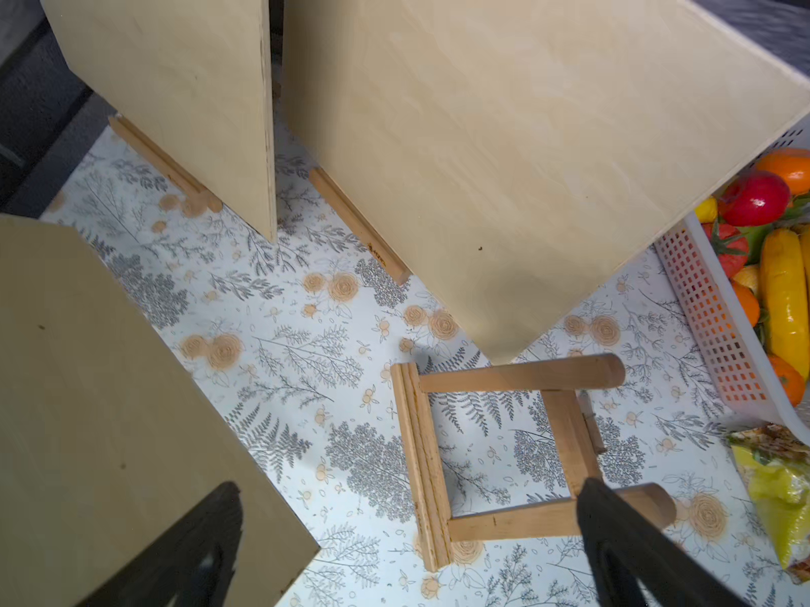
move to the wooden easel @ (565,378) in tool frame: right by 9.9 cm; down by 4.7 cm; forward by 11.2 cm
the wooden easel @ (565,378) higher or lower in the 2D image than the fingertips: higher
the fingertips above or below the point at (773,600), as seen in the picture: above
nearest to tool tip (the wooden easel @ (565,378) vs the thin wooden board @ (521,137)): the wooden easel
